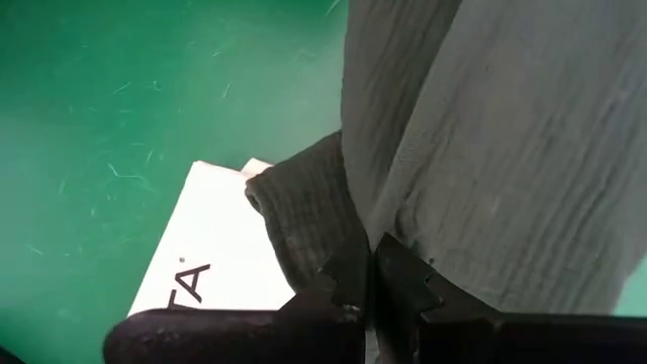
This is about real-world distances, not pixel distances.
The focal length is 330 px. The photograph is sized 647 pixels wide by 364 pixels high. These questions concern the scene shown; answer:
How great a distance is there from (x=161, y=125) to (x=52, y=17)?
123 millimetres

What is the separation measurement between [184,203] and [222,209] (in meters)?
0.030

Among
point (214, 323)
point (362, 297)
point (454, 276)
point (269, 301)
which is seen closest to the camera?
point (214, 323)

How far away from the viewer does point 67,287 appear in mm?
239

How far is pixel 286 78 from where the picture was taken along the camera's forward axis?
0.746 ft

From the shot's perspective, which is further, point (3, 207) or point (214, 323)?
point (3, 207)

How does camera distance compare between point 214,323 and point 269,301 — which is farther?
point 269,301

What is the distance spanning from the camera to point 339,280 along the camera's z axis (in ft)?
0.223

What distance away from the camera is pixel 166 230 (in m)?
0.230

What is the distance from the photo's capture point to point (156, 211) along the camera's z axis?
234 millimetres

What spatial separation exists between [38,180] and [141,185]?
0.082 metres

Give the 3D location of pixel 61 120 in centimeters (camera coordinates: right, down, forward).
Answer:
(-19.9, -4.9, 24.3)

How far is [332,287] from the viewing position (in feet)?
0.212

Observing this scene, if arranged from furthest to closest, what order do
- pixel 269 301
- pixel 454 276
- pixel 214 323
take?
pixel 269 301 > pixel 454 276 > pixel 214 323

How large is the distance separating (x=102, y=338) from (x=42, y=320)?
0.159 feet

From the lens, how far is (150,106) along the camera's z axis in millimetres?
237

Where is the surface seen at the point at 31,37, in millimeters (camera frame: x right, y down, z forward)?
(-225, -113, 247)

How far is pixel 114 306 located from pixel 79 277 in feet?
0.114

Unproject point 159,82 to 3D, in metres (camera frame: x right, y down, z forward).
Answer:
(-0.122, -0.075, 0.237)

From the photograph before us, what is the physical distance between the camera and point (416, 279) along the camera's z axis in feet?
0.223

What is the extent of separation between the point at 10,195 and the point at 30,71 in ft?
0.314

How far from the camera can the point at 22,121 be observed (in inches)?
9.69

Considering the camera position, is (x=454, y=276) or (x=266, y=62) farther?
(x=266, y=62)
